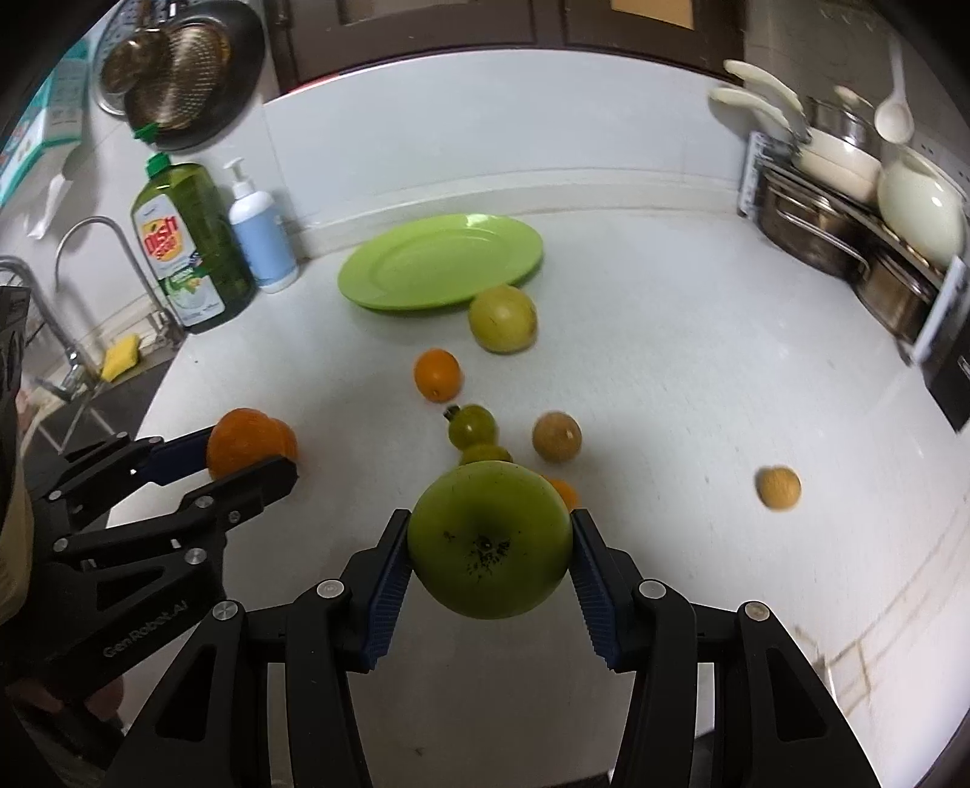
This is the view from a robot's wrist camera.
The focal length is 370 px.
Suppose the green apple at 490,546 gets carried past the small tan fruit at 778,487 to its far side. Would it go right or left across the image? -> Right
Which side of the dish-soap bottle at 193,242, left or right in the camera view, faces away from the brownish round fruit at 556,436? -> Left
If the dish-soap bottle at 193,242 is struck on the side facing away from the brownish round fruit at 556,436, which way does it get knocked from the camera's view, left or right? -> Right
If this scene were split into depth-ordered layers for compositing, would the layer for the yellow-green apple at 502,318 sit above the layer for the green apple at 490,546? -> No
Would light from a torch held at the small tan fruit at 778,487 have to travel left or right across the picture to reach the white pump bottle at 261,236? -> Left
To slide the white pump bottle at 261,236 horizontally in the image until it touches the yellow-green apple at 502,318, which way does the white pump bottle at 261,236 move, left or right? -> Right
